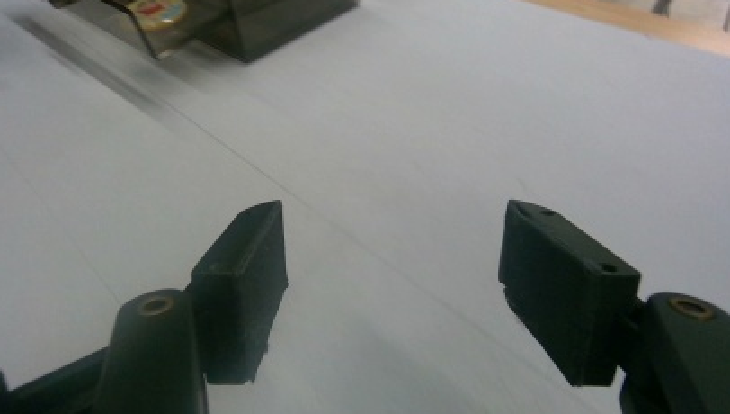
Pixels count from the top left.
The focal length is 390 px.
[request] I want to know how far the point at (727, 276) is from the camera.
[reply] 17.5 centimeters
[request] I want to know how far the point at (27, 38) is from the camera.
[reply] 32.7 centimeters
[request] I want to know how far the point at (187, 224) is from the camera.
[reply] 19.8 centimeters
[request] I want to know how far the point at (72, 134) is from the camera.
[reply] 24.6 centimeters
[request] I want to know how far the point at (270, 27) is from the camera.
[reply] 28.8 centimeters
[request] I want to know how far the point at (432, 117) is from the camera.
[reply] 24.8 centimeters
